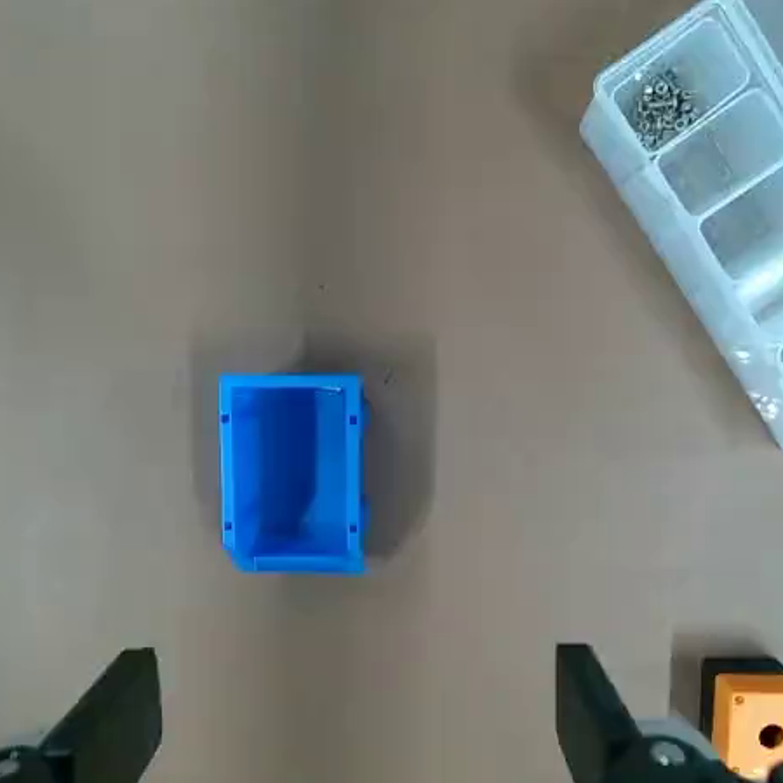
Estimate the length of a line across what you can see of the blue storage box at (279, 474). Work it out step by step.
Real span: about 11.3 cm
Edges: (221, 474), (361, 474)
Span in the image = 361 - 221 = 140 px
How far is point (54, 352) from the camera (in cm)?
61.8
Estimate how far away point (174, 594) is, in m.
0.64
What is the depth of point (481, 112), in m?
0.57
